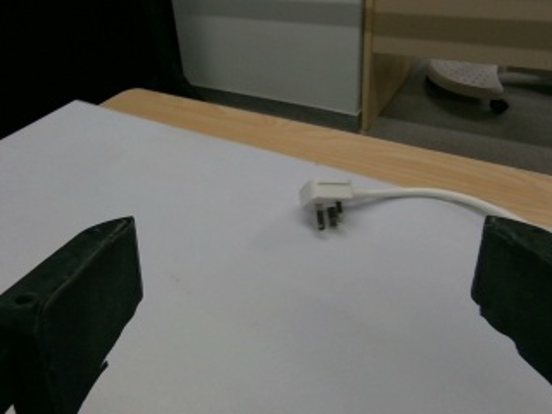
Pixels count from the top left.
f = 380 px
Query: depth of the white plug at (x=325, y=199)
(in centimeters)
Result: Roughly 28.6 cm from the viewpoint.
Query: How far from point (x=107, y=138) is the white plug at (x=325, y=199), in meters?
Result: It comes to 0.309 m.
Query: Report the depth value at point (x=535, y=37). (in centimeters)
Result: I'd estimate 106.4 cm.
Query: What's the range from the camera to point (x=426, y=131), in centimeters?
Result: Roughly 146.6 cm from the viewpoint.
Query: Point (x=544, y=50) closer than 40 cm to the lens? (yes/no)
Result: no
